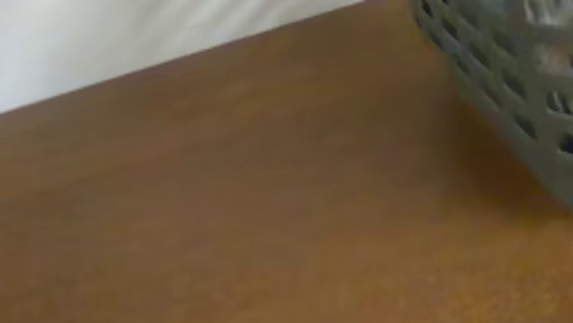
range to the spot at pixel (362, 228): 38.6 cm
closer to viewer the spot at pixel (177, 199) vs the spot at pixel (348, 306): The spot at pixel (348, 306)
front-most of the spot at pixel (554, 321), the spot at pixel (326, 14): The spot at pixel (554, 321)
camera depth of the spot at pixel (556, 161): 33.2 cm
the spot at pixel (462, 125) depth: 43.4 cm
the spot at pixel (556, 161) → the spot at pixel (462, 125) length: 10.6 cm
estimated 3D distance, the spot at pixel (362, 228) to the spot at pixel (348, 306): 5.3 cm
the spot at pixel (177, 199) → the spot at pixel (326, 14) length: 24.8 cm
